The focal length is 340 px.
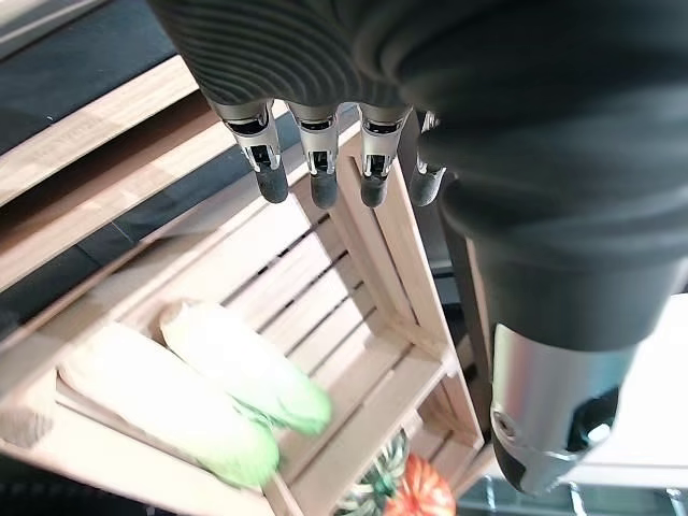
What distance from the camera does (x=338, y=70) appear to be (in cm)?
7.0

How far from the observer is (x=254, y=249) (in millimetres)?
446

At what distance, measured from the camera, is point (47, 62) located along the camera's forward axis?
6.22 inches

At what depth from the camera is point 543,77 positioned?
0.043 meters

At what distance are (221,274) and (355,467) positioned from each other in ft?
1.117

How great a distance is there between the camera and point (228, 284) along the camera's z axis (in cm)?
44.0

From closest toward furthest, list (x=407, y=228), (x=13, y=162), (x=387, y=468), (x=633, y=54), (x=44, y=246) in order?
(x=633, y=54), (x=13, y=162), (x=44, y=246), (x=407, y=228), (x=387, y=468)

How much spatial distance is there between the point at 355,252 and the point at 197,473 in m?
0.359

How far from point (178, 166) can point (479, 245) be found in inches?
8.58

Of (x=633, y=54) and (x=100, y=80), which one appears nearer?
(x=633, y=54)

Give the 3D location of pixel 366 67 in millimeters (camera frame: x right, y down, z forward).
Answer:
(3, -39, 62)

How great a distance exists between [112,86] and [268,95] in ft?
0.433

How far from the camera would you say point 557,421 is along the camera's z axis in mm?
73

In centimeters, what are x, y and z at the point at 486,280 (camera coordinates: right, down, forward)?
(2.7, 0.0, 6.9)

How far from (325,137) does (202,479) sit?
409mm

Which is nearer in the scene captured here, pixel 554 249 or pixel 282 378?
pixel 554 249

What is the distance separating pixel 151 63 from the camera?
0.167m

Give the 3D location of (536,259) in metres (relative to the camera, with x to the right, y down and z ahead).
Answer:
(0.030, -0.003, 0.056)

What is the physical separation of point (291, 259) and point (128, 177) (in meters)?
0.289

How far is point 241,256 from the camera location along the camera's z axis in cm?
43.8

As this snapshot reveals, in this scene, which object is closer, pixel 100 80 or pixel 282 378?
pixel 100 80

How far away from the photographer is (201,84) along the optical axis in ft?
0.289

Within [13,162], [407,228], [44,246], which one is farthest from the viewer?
[407,228]
